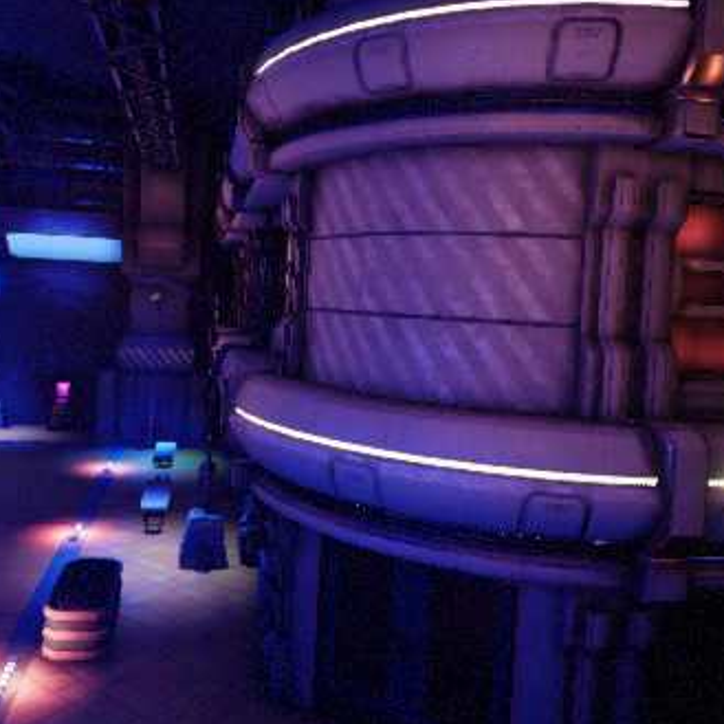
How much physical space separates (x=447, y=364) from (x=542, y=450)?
1.55 metres

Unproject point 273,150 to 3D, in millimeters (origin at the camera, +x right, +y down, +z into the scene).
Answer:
(-1263, -2993, 9639)

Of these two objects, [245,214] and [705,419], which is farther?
[245,214]

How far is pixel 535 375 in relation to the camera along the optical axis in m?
8.20

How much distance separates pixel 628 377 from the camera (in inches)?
312

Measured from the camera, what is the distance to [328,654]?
1021 centimetres

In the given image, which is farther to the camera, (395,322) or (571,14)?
(395,322)

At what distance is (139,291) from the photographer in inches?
1021

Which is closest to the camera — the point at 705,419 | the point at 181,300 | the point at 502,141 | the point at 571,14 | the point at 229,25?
the point at 571,14

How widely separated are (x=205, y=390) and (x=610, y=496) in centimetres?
2051

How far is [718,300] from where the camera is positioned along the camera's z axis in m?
8.79

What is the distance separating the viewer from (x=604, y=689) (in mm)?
8536

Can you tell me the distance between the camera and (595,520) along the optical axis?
7.36 m

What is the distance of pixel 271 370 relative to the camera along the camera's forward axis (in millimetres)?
10385

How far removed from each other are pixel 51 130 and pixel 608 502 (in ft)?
78.3

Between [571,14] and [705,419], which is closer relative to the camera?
[571,14]

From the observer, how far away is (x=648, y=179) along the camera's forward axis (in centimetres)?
788

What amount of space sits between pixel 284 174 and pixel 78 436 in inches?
794

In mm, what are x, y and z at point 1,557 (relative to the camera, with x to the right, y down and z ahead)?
(-7704, 4126, 14661)

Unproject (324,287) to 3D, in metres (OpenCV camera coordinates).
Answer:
(-0.54, -1.05, 9.59)

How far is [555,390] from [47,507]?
1488 centimetres

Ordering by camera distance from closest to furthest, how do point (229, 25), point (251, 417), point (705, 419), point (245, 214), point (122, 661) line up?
point (705, 419) < point (251, 417) < point (122, 661) < point (245, 214) < point (229, 25)

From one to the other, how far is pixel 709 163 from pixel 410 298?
3.67 metres
